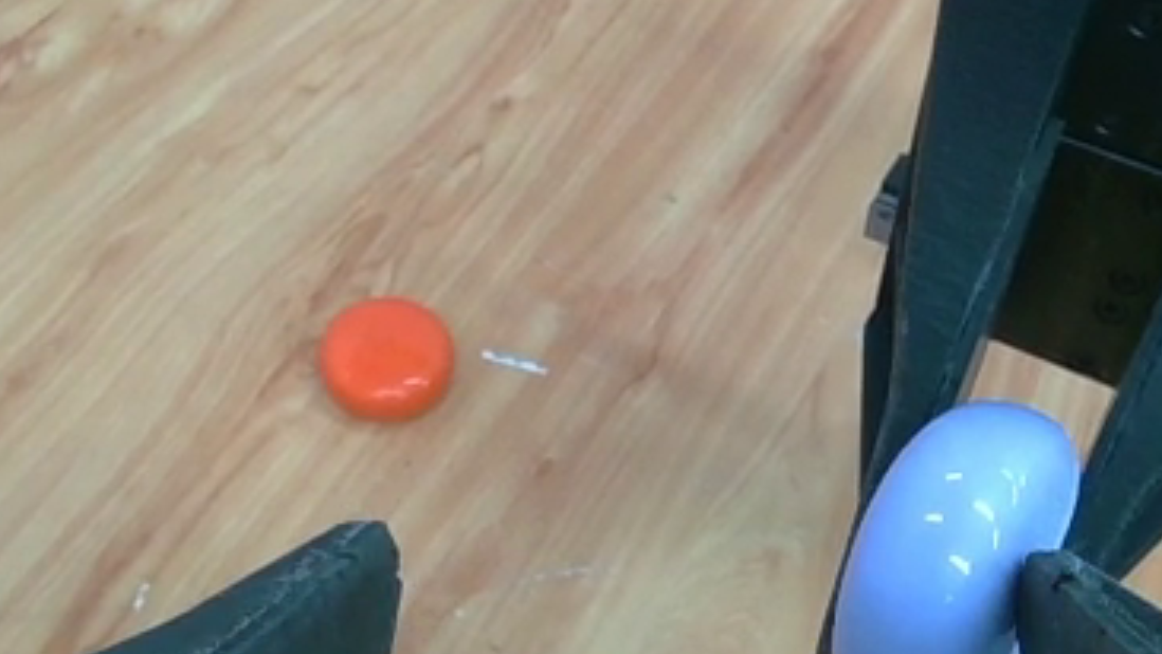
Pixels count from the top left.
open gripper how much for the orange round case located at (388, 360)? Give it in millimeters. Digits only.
49
